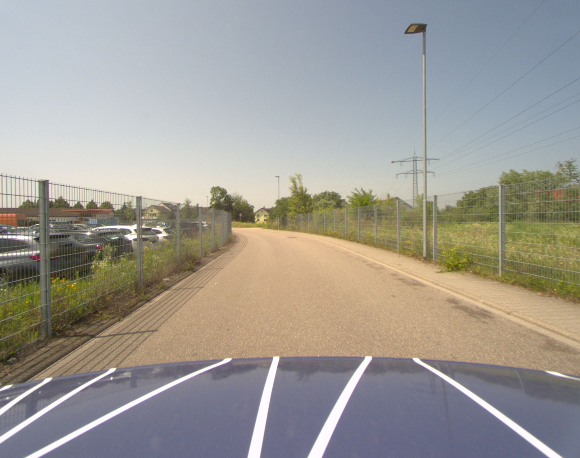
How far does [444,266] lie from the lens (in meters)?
8.06

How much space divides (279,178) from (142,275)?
110ft

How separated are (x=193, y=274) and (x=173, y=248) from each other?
3.95 ft

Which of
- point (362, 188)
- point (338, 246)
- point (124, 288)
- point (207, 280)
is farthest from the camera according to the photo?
point (362, 188)

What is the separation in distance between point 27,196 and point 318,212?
95.7 feet

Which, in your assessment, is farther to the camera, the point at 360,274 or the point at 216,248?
the point at 216,248

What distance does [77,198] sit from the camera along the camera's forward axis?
406 cm

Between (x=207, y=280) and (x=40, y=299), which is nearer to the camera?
(x=40, y=299)

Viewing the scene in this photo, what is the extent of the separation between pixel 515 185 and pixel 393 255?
119 feet

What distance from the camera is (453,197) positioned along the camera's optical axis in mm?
7738

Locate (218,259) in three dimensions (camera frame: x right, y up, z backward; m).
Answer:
(-3.13, -1.32, -11.76)

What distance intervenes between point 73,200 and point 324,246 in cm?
1264

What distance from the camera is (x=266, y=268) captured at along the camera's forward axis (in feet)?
30.4

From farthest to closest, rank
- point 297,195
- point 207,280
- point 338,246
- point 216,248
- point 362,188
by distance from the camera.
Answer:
point 297,195 → point 362,188 → point 338,246 → point 216,248 → point 207,280

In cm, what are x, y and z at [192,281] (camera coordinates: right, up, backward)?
(-276, -147, -757)

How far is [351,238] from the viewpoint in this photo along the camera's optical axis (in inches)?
682

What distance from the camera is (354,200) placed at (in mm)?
30786

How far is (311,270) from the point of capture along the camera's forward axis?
8.67 metres

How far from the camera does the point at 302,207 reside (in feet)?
107

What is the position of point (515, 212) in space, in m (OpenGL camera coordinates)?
(29.90, 2.29, -37.73)

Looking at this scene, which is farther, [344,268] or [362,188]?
[362,188]

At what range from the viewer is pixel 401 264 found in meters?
9.23

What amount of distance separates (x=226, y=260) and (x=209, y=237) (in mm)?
1747
